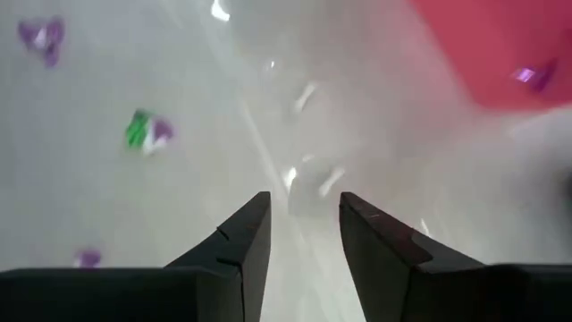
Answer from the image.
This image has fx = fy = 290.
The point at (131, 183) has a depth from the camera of twenty-seven centimetres.
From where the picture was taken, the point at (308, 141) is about twenty-three centimetres away.
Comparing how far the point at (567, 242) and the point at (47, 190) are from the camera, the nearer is the point at (567, 242).
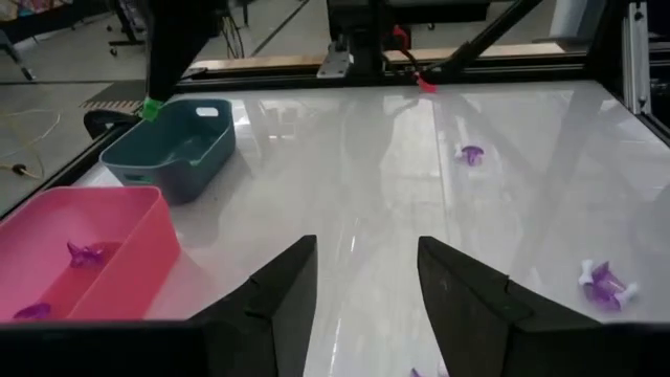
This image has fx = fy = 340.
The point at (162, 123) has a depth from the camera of forty-five centimetres.
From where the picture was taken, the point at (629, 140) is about thirty-nine centimetres away.
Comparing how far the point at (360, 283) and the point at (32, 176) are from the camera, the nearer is the point at (360, 283).
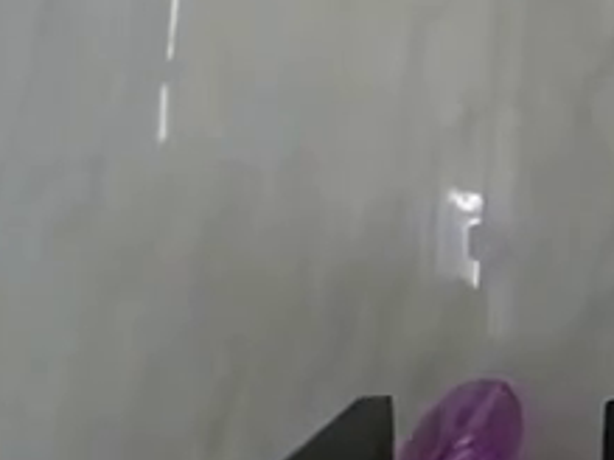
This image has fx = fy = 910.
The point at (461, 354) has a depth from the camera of twelve centimetres.
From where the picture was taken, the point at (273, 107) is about thirteen centimetres away.
